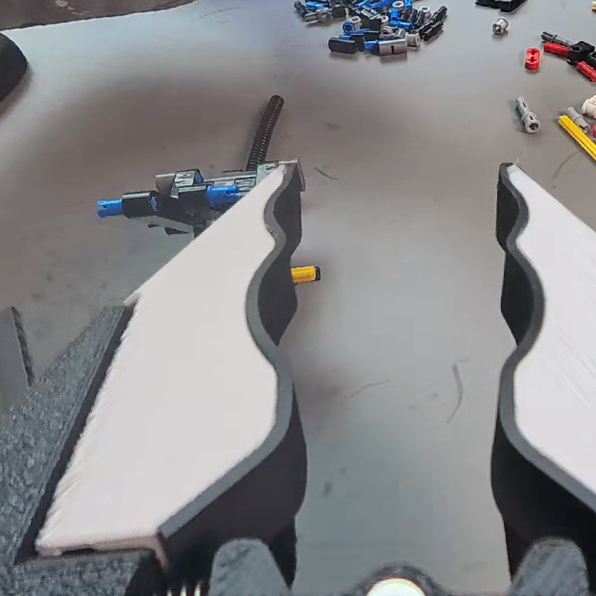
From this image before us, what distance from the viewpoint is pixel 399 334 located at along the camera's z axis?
0.726ft

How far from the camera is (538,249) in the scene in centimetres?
9.8

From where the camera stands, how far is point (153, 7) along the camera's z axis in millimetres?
325

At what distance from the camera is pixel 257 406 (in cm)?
8.0

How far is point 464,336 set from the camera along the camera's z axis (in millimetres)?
214
